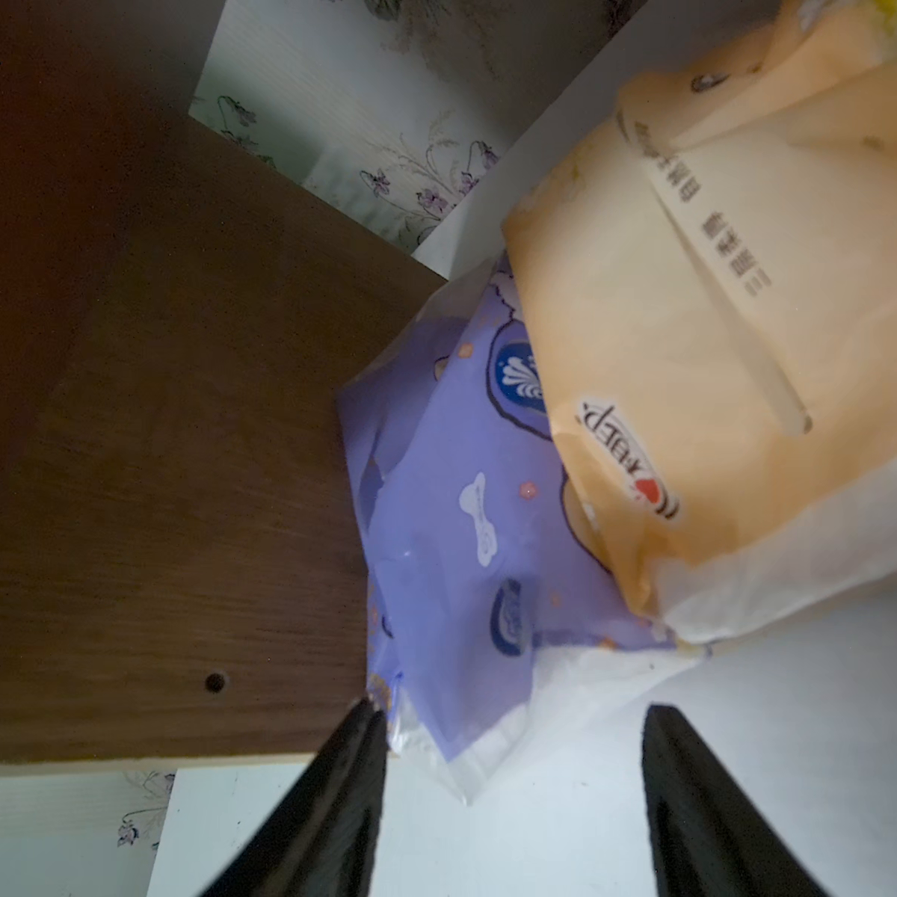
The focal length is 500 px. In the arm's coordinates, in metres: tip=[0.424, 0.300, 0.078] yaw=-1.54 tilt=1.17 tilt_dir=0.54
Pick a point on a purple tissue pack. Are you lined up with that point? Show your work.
Purple tissue pack: at (466, 505)
Going straight down, the gripper lands at: (519, 734)
Error right in the picture: about -0.008 m
Error up in the picture: about 0.043 m
Picture right, in the arm's axes = (cos(yaw), sin(yaw)) = (cos(-1.54), sin(-1.54)) = (0.031, -1.000)
Picture up, in the arm's axes = (-sin(yaw), cos(yaw)) = (1.000, 0.031)
Move = error right * picture right + error up * picture up = -0.008 * (0.031, -1.000) + 0.043 * (1.000, 0.031) = (0.043, 0.009) m
Goal = tip + move = (0.424, 0.300) + (0.043, 0.009) = (0.467, 0.309) m
Length of the move = sqrt(0.043^2 + 0.009^2) = 0.044 m
Lined up (within 0.02 m)? 0.044 >= 0.02, so no
